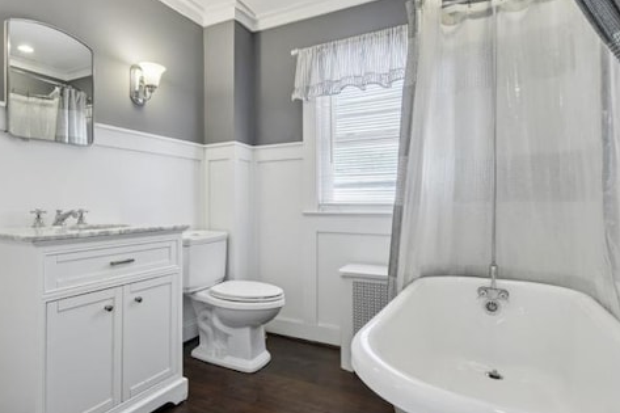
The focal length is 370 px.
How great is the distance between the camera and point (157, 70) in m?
2.33

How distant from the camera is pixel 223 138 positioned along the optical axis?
9.22 ft

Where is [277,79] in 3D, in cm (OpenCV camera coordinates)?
(-27, -101, 295)

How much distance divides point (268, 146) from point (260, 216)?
57 centimetres

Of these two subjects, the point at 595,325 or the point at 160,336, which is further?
the point at 160,336

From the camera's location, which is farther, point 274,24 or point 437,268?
point 274,24

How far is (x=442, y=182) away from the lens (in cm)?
204

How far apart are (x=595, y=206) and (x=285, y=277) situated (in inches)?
75.4

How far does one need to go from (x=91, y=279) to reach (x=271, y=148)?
178cm

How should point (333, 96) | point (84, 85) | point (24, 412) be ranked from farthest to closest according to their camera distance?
1. point (333, 96)
2. point (84, 85)
3. point (24, 412)

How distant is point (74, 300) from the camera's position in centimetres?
135

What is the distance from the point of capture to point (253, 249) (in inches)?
116

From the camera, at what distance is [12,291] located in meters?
1.29

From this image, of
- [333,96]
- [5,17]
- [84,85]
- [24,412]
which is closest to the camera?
[24,412]

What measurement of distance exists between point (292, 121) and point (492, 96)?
1391mm

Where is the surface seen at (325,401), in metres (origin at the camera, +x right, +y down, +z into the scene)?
(0.07, 1.01, 1.93)

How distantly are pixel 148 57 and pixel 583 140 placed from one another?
2491mm

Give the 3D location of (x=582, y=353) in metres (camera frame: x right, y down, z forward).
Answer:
(1.06, 0.58, 1.56)

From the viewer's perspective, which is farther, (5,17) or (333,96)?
(333,96)

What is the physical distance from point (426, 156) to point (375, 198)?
0.67 meters

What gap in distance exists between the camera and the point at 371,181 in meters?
2.67

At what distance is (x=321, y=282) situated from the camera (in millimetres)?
2760

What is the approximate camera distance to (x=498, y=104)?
197cm
